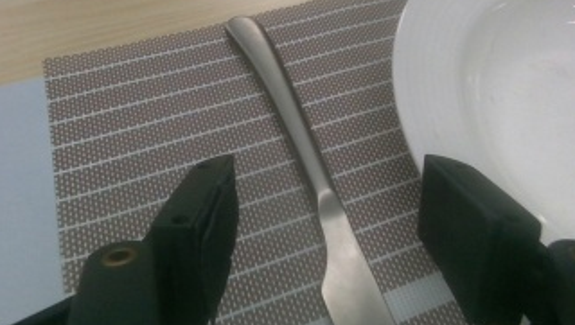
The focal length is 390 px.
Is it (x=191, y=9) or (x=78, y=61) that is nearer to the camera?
(x=78, y=61)

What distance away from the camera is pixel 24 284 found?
0.462 feet

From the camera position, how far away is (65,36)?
0.681ft

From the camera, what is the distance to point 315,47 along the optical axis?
193 mm

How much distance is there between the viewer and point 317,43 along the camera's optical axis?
194 millimetres

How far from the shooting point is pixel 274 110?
17.6 cm

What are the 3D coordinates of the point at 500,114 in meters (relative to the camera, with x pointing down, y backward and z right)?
(-0.021, -0.170, 0.094)

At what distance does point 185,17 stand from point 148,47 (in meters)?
0.03

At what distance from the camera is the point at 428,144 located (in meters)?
0.13

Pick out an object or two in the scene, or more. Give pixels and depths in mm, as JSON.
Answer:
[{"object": "white plate", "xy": [538, 106], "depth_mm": 174}, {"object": "striped placemat", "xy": [135, 124], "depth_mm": 171}, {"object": "metal knife", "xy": [306, 160], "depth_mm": 164}]

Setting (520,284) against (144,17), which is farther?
(144,17)

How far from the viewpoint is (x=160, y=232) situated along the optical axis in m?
0.08

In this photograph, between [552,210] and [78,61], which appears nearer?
[552,210]

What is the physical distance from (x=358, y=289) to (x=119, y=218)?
9.6cm

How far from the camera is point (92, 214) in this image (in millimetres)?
153

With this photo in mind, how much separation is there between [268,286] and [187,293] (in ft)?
0.23

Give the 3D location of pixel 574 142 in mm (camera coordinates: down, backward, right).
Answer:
(-9, -168, 126)

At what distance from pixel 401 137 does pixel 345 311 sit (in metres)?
0.08
